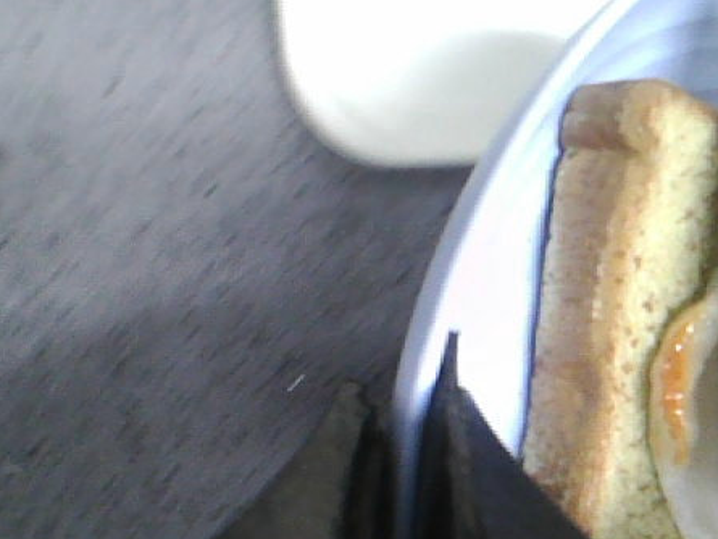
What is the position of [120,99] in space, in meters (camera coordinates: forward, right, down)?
(0.216, -0.063, -0.045)

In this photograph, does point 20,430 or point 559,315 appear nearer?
point 559,315

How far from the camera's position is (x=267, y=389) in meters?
0.216

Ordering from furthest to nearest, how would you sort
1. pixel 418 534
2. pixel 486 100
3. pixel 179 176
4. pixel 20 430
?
pixel 486 100
pixel 179 176
pixel 20 430
pixel 418 534

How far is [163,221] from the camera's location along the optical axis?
0.703ft

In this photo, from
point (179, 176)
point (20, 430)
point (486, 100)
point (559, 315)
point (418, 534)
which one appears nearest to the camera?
point (418, 534)

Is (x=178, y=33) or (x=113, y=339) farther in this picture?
(x=178, y=33)

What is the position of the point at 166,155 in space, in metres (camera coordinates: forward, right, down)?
(0.218, -0.052, -0.031)

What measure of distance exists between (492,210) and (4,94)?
141 mm

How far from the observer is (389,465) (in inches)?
4.42

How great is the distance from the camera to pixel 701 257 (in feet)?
0.530

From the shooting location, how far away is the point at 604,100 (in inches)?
6.24

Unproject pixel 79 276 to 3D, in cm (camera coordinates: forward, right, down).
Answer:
(20.3, -6.9, 0.2)

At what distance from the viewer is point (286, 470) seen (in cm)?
9.4

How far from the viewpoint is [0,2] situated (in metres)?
0.208

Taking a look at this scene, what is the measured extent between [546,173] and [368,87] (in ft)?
0.263

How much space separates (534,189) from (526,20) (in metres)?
0.115

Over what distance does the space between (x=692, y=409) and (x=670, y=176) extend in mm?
47

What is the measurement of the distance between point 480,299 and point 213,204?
0.092 metres

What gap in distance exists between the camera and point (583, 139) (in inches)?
6.42

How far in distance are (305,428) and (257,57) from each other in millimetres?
108

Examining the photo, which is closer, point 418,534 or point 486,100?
point 418,534

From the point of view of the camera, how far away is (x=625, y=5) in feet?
0.439
